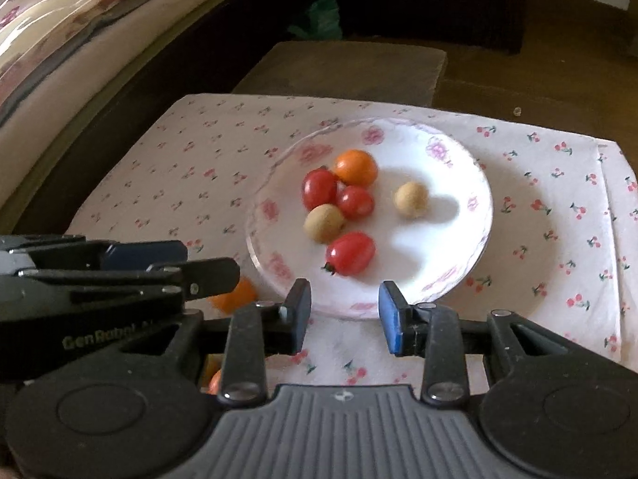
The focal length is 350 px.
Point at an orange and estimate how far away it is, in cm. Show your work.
Position in the image: (356, 167)
Edges: (335, 164), (378, 171)
Size in pixels = sqrt((378 - 335)^2 + (171 - 164)^2) = 44 px
Actual size: about 3.6 cm
Distance = focal length * actual size / size in pixels = 350 * 3.6 / 44 = 28.6 cm
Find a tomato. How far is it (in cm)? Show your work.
Position in the image: (349, 255)
Edges: (326, 249), (372, 257)
Size in pixels = sqrt((372 - 326)^2 + (257 - 249)^2) = 47 px
Actual size: about 3.3 cm
Distance = focal length * actual size / size in pixels = 350 * 3.3 / 47 = 24.6 cm
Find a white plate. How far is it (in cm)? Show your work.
Position in the image: (426, 255)
Edges: (250, 253), (486, 180)
Size in pixels = sqrt((486 - 250)^2 + (253 - 180)^2) = 247 px
Actual size: about 18.5 cm
Distance = focal length * actual size / size in pixels = 350 * 18.5 / 247 = 26.2 cm
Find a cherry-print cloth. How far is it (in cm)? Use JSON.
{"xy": [566, 259], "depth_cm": 23.1}
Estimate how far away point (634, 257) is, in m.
0.213
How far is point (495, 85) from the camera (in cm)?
77.8
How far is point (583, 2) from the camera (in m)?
0.861
